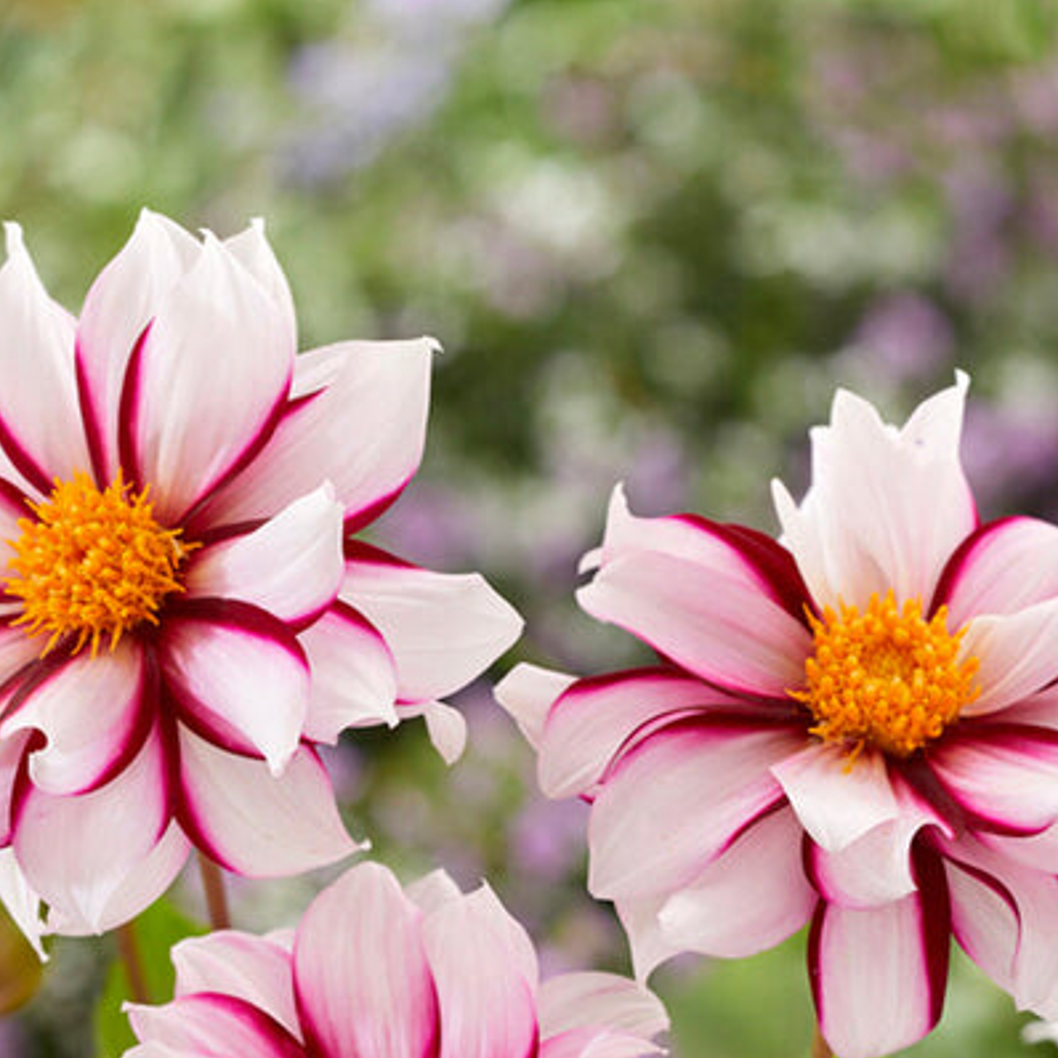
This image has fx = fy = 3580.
Quick one: is the flower center at (94, 564) under 5 cm wide? Write 1 for yes and 0 for no.
1
Quick one: is the pink petal at (200, 378) under 3 cm wide? Write 1 for yes and 0 for no.
1
How much distance separates the camera from the pink petal at (200, 378)? (Unit: cm)
~44.7 cm
please estimate depth for the flower center at (94, 564)
(Unit: cm)
~45.1 cm
